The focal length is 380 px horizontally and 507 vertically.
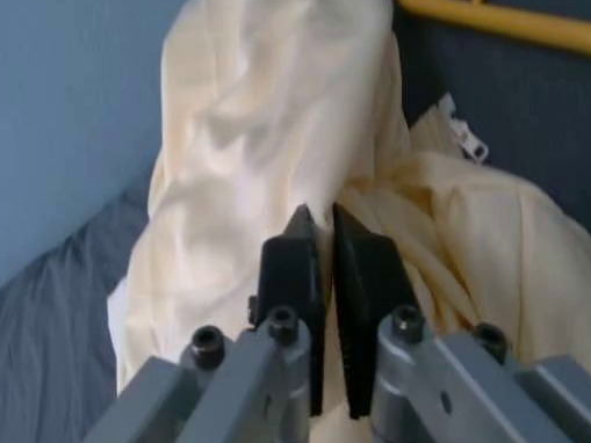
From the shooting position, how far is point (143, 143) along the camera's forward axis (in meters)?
0.511

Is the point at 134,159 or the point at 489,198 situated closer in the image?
the point at 489,198

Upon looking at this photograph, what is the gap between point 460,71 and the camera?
0.248m

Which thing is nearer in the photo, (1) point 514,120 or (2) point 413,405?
(2) point 413,405

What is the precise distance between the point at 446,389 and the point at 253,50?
17.7 cm

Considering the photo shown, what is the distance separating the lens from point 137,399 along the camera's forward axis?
0.240ft

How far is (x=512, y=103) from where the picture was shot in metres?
0.221

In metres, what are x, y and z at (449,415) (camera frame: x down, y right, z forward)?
(0.029, 0.031, 0.076)

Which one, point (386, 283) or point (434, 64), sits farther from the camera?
point (434, 64)

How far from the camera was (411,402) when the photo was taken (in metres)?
0.088

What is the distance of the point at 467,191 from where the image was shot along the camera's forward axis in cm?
17.3

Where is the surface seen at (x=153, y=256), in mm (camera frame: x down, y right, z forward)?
(14, -77, 203)

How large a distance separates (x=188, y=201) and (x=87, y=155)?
15.70 inches

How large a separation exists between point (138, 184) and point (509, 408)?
0.543m

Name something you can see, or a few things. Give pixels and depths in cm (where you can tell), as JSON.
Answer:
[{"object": "hanger", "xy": [520, 27]}, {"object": "garment", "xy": [243, 129], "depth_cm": 19.7}]

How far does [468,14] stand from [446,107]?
47 millimetres

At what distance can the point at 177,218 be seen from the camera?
0.196m

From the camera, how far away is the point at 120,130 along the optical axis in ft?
1.612
